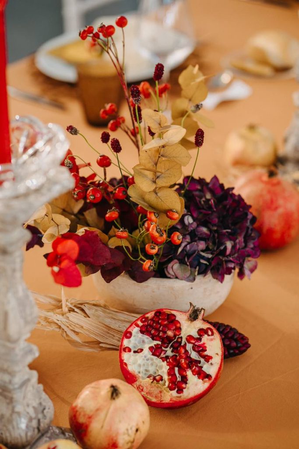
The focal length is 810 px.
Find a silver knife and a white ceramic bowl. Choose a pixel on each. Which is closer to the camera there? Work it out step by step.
Silver knife: pixel (33, 97), depth ~ 129.7 cm
White ceramic bowl: pixel (163, 293), depth ~ 84.7 cm
Depths: 84.7 < 129.7
Closer: white ceramic bowl
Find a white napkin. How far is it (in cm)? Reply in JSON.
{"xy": [228, 94], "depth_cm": 134.1}
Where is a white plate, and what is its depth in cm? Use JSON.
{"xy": [131, 56], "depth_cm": 139.3}
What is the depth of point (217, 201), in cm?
88.0
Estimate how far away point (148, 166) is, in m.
0.788
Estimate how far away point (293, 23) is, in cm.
165.5
